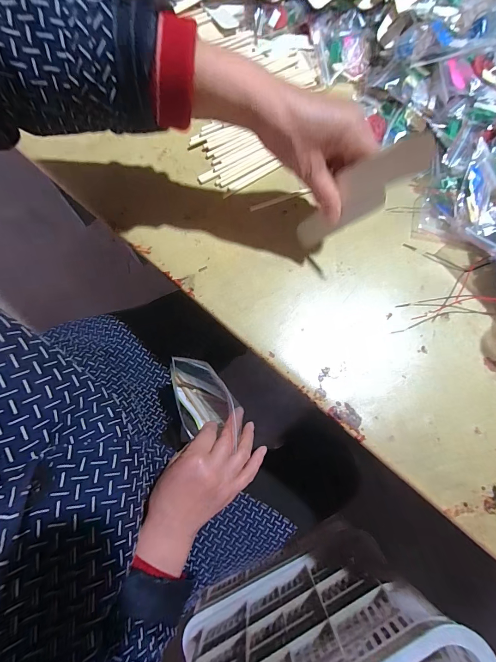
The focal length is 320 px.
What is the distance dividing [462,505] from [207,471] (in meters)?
0.241

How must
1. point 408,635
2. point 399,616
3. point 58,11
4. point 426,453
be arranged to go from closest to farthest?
point 58,11, point 426,453, point 408,635, point 399,616

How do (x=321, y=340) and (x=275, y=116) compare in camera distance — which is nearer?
(x=275, y=116)

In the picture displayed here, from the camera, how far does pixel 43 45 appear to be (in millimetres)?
216

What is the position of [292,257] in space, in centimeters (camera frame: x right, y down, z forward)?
(5.0, -8.3, 36.0)

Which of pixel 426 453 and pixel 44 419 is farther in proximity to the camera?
pixel 426 453

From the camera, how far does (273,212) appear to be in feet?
1.226

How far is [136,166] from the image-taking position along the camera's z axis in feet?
1.282

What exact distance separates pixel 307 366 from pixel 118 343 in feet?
1.037

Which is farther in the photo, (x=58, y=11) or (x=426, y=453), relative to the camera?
(x=426, y=453)

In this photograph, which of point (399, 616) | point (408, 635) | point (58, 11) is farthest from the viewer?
point (399, 616)

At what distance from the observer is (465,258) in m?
0.358

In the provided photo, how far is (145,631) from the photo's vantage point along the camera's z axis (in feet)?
0.913

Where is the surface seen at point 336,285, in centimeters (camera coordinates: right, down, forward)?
(9.7, -4.9, 34.8)

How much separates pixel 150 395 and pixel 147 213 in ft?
0.860

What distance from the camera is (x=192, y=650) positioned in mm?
569

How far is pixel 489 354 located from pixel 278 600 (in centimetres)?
54.4

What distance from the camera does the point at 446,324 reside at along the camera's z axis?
13.22 inches

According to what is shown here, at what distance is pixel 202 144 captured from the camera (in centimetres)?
39.3

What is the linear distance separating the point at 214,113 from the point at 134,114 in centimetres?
6.5

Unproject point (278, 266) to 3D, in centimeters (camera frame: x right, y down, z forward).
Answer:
(3.4, -7.1, 35.2)

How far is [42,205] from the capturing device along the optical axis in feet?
3.809

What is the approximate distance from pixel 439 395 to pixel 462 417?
2.8 centimetres
